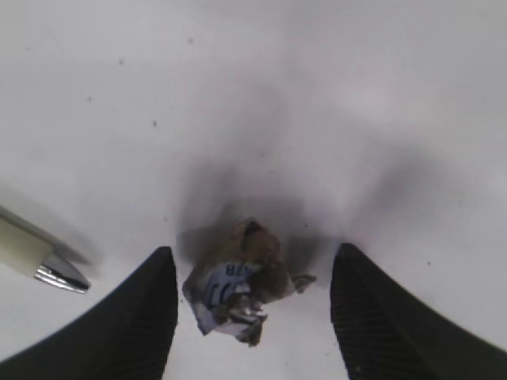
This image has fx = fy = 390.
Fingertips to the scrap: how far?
2.0cm
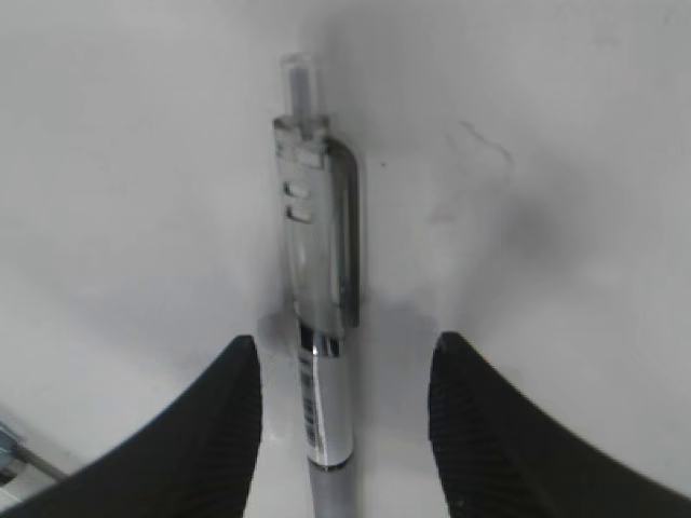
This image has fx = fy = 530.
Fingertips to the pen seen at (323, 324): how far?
1.1cm
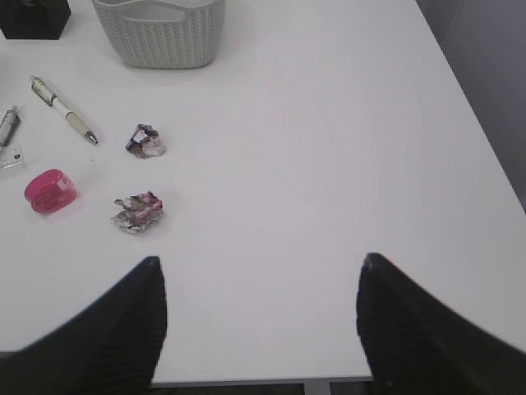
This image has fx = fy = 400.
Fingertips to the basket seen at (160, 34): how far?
42.1cm
